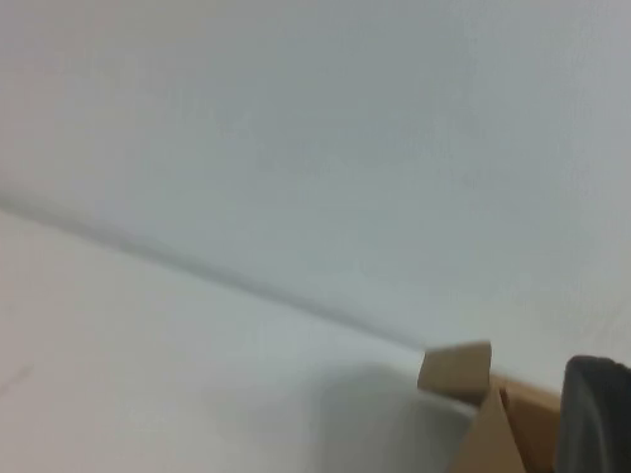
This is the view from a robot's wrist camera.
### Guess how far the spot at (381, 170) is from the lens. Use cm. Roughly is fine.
80 cm

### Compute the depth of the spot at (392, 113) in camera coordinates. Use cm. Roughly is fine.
77 cm

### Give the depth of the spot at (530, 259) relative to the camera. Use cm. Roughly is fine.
84 cm

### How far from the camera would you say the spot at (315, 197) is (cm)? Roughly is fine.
82 cm

